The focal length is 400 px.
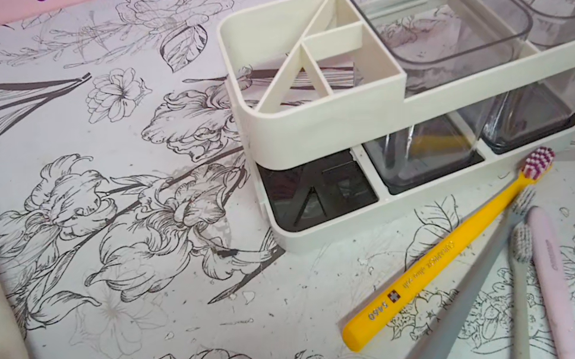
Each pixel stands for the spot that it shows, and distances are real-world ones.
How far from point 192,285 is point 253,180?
0.074m

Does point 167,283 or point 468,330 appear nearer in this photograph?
point 468,330

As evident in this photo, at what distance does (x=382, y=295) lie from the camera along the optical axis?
225mm

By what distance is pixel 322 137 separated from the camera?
7.07 inches

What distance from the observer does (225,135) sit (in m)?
0.318

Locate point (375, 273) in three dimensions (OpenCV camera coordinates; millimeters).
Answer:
(54, 53, 242)

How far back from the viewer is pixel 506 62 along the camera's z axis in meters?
0.192

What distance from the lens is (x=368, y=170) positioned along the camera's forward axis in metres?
0.263

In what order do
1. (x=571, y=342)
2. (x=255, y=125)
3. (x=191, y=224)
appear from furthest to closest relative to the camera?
(x=191, y=224) > (x=571, y=342) > (x=255, y=125)

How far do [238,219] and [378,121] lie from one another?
127 millimetres

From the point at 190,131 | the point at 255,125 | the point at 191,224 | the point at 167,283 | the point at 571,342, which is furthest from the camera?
the point at 190,131

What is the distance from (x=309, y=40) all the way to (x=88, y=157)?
0.214m

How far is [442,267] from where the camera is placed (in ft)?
0.759

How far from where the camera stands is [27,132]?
345mm

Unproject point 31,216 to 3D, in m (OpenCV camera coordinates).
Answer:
(-0.177, 0.024, 0.295)

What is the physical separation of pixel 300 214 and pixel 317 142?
8.1 centimetres

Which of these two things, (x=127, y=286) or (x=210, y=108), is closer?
(x=127, y=286)

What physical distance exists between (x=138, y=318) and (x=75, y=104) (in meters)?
0.202

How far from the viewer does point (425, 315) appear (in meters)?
0.225

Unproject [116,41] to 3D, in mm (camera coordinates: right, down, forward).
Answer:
(-167, -129, 406)

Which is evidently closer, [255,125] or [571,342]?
[255,125]

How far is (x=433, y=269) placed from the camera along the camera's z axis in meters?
0.230

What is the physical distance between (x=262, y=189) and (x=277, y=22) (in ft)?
0.321
